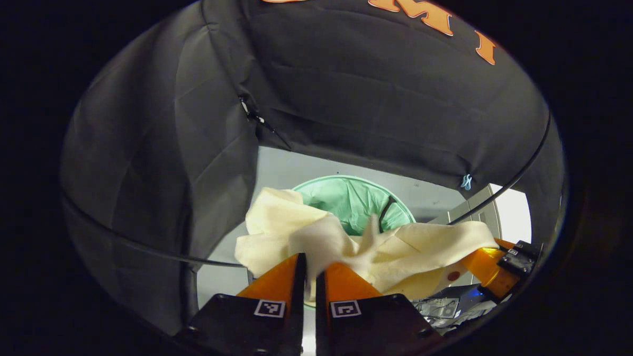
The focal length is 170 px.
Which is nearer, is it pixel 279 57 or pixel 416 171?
pixel 279 57

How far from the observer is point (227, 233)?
75.2 centimetres

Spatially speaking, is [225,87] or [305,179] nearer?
[225,87]

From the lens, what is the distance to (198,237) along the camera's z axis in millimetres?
620

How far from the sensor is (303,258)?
12.6cm

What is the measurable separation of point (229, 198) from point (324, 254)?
79.6 centimetres

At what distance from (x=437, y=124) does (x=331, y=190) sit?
0.67 m

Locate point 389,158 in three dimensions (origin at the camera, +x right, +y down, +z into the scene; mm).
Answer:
(448, -134, 970)

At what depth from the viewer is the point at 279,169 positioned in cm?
99.2

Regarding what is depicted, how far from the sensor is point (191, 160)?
1.864 feet

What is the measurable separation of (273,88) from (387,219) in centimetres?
83.0

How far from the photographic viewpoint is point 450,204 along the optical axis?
2.938 feet

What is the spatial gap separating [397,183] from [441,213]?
39.5 centimetres

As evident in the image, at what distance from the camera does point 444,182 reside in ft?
3.12

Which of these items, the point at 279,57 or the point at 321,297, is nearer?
the point at 321,297

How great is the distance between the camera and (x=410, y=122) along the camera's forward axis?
695 millimetres

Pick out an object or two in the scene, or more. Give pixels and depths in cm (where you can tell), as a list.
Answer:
- round mint-green laundry hamper (351, 201): 49.6 cm
- cream-coloured garment (396, 250)

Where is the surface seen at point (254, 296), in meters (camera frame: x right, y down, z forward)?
(-0.034, 0.076, 0.068)
